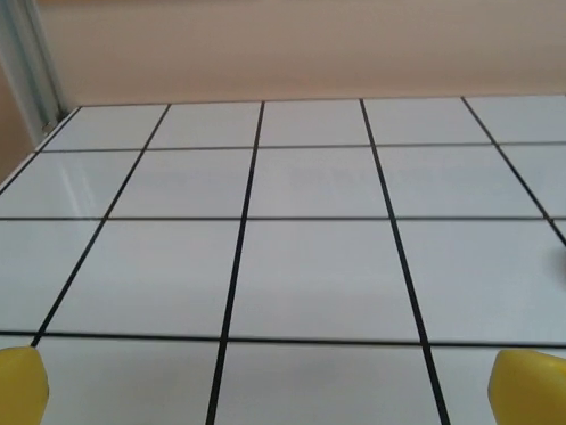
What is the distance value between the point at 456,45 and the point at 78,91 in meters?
0.417

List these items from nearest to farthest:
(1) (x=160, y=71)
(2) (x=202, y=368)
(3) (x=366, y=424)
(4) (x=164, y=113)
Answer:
(3) (x=366, y=424) < (2) (x=202, y=368) < (4) (x=164, y=113) < (1) (x=160, y=71)

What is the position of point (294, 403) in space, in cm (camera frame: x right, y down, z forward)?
(0.5, 8.5, 20.0)

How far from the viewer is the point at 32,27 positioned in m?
0.458

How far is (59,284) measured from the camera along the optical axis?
26.2 centimetres

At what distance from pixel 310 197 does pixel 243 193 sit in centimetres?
5.0

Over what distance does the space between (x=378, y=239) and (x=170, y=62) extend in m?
0.325

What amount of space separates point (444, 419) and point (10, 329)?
221 mm

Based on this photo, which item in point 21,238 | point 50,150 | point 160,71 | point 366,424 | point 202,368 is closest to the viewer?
point 366,424

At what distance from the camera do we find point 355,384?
0.207 m

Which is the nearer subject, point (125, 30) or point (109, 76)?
point (125, 30)

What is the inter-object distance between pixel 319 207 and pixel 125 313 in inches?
5.72

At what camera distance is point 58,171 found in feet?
1.211

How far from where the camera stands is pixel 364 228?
29.7 cm

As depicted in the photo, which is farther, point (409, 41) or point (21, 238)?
point (409, 41)

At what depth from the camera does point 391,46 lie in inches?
18.33

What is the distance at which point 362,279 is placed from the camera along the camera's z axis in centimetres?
26.0

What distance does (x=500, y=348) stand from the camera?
221mm

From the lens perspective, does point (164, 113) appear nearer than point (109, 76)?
Yes

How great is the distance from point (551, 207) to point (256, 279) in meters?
0.204

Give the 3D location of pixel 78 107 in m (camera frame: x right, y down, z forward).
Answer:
(-0.224, -0.114, 0.478)

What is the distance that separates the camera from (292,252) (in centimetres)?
28.0

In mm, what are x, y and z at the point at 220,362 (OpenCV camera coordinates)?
(-31, 73, 218)
